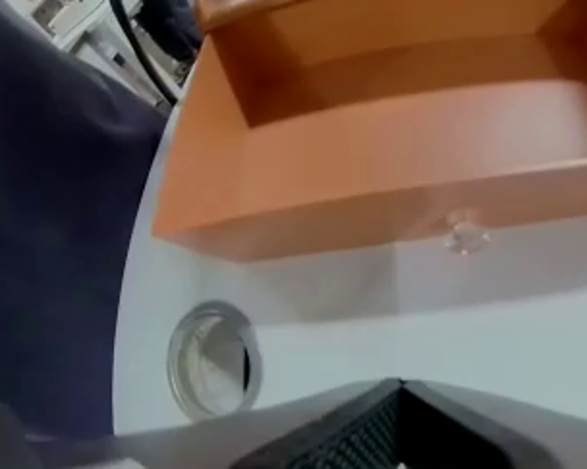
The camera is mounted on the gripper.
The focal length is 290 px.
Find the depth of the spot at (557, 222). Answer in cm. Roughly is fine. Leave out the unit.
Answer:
10
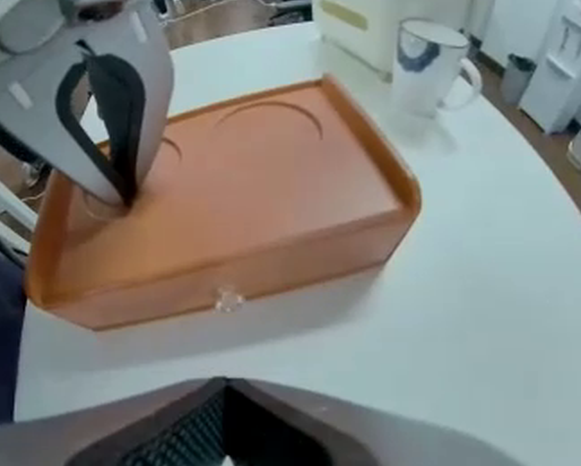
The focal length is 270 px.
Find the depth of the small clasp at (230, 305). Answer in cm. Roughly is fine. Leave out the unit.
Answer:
17
